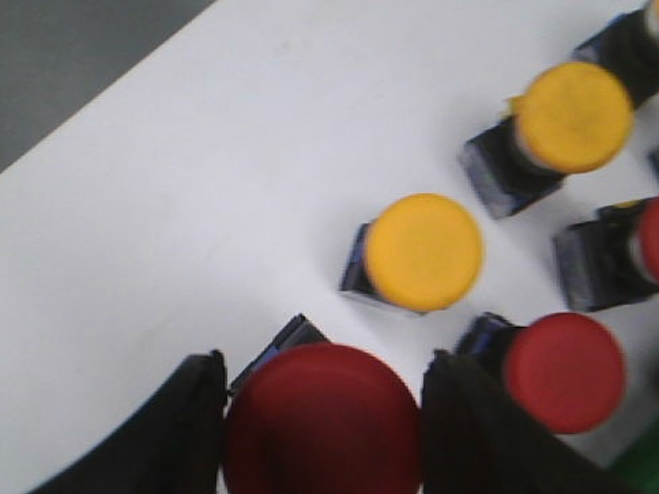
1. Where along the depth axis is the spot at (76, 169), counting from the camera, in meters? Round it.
The depth is 0.28 meters.
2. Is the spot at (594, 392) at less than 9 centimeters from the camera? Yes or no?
No
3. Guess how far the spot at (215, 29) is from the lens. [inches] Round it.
12 inches from the camera.
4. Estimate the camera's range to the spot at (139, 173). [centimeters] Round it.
I'd say 28 centimeters.
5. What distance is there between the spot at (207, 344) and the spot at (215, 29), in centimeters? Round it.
roughly 14 centimeters
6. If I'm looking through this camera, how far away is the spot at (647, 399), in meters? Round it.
Roughly 0.29 meters from the viewpoint.
